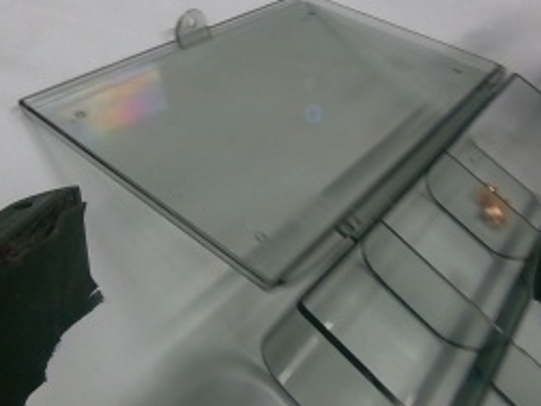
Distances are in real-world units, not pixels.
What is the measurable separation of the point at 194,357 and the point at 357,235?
0.210ft

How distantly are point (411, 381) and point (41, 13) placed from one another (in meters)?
0.22

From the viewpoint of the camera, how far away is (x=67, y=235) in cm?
7.9

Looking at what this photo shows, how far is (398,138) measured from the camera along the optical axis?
239mm

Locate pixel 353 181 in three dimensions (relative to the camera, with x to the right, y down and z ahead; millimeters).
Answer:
(37, -10, 212)

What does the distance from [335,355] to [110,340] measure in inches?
2.94

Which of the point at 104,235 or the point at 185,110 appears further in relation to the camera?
the point at 185,110

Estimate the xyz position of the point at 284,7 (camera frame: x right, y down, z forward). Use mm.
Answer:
(8, -115, 271)

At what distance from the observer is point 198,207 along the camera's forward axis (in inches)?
7.01

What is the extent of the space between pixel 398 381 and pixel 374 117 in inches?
5.24

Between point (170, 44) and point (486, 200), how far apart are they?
174mm

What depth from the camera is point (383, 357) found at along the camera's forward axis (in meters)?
0.17

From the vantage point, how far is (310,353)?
0.522 ft

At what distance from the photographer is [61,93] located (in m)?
0.19

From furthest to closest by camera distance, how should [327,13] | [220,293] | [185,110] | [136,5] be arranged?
1. [327,13]
2. [136,5]
3. [185,110]
4. [220,293]

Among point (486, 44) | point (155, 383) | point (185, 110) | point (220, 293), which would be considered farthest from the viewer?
point (486, 44)

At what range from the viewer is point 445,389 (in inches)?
6.60

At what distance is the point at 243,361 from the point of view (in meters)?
0.15

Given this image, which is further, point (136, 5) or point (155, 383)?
point (136, 5)

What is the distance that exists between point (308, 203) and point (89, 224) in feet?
0.28

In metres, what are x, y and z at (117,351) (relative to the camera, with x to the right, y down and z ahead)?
(-0.046, 0.045, 0.141)

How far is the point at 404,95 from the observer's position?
0.859 feet

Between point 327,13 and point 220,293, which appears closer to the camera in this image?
point 220,293
